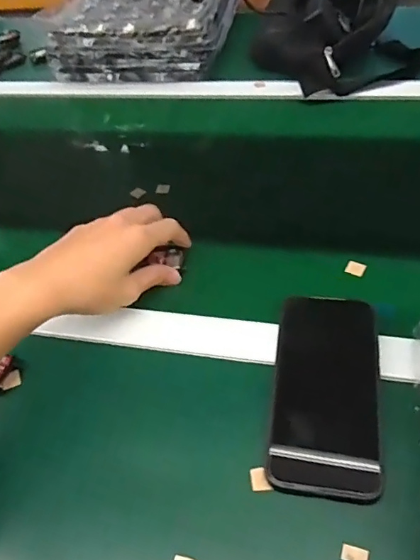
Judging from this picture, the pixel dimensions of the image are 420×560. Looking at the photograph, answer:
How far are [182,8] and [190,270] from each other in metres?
0.48

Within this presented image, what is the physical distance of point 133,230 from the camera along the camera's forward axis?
1.411 feet

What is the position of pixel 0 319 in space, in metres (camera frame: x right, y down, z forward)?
(-0.150, 0.028, 0.362)

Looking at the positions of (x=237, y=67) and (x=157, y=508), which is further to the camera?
(x=237, y=67)

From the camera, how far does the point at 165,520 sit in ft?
1.48

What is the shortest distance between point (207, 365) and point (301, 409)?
0.407 feet

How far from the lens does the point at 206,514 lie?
0.46m

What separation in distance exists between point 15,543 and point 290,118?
73.3 cm

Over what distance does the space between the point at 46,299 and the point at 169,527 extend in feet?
0.76

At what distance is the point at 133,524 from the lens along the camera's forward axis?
0.44 meters

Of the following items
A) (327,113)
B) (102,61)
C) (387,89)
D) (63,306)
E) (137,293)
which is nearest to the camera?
(63,306)

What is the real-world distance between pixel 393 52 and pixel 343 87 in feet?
0.58

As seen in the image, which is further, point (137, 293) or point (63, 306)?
point (137, 293)

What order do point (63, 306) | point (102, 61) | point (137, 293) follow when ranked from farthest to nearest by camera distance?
point (102, 61) → point (137, 293) → point (63, 306)

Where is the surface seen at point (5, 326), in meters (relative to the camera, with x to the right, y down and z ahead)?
(-0.148, 0.033, 0.366)

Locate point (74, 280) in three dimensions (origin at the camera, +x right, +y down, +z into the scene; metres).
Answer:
(-0.107, 0.000, 0.400)

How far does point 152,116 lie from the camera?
0.84 m

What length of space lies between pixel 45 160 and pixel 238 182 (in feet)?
1.33

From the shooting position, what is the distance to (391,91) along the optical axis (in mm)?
703

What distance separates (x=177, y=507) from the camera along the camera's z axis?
45.7cm

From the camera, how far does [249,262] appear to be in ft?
1.67

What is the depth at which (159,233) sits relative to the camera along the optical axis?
0.45 m

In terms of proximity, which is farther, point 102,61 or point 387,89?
point 102,61
